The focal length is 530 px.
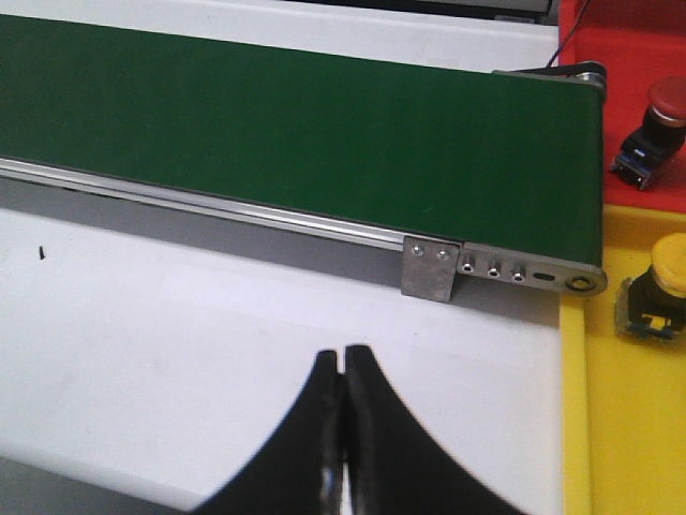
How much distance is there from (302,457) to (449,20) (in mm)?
542

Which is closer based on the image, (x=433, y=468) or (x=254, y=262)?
(x=433, y=468)

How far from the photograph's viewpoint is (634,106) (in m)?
0.449

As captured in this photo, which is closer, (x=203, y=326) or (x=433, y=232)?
(x=433, y=232)

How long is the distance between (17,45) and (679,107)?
50.1 centimetres

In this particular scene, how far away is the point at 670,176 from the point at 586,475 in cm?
24.8

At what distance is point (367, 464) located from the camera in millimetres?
72

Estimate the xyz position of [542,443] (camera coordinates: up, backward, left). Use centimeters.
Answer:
(-11.4, -30.6, -11.7)

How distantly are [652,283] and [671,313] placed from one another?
2.2cm

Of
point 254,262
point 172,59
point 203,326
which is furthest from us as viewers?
point 172,59

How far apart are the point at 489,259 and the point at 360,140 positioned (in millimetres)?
118

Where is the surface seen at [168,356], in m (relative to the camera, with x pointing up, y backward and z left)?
(-0.074, -0.353, 0.114)

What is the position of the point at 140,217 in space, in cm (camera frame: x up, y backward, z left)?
(2.2, -42.2, 15.8)

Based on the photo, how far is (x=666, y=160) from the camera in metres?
0.376

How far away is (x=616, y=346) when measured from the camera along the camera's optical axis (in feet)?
1.094

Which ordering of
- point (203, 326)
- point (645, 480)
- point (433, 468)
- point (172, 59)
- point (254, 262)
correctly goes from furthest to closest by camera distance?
1. point (172, 59)
2. point (254, 262)
3. point (203, 326)
4. point (645, 480)
5. point (433, 468)

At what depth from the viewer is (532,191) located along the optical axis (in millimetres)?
320

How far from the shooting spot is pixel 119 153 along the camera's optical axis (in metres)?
0.362

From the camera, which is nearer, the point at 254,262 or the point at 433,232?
the point at 433,232

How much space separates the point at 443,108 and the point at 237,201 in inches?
6.08

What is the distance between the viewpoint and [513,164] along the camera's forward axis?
333 mm

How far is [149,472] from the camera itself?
31.2 cm

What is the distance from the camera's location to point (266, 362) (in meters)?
0.346
